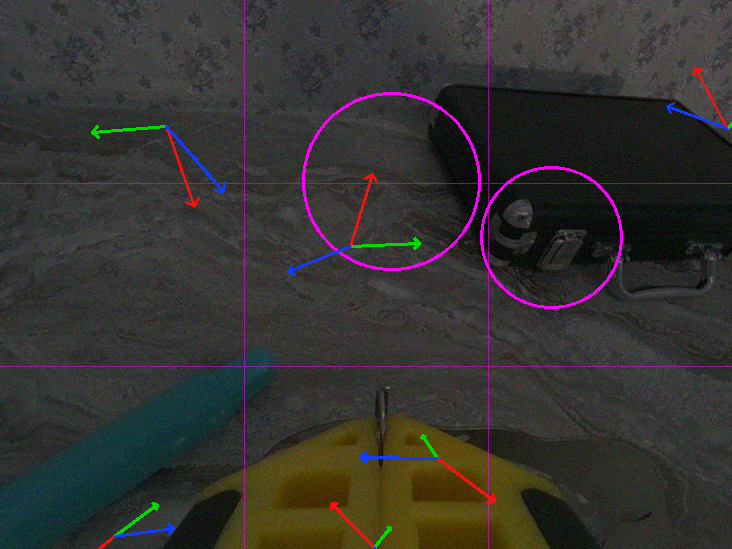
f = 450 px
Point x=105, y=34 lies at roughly 0.426 m from the camera.
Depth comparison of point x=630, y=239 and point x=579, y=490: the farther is point x=630, y=239.
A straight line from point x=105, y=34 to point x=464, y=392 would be 0.461 m long.
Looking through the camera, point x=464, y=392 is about 0.289 m away.
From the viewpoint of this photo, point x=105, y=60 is 0.442 m away.
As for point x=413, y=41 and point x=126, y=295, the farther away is point x=413, y=41.
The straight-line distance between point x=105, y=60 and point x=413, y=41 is 0.315 m.
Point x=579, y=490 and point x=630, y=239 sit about 0.207 m from each other.
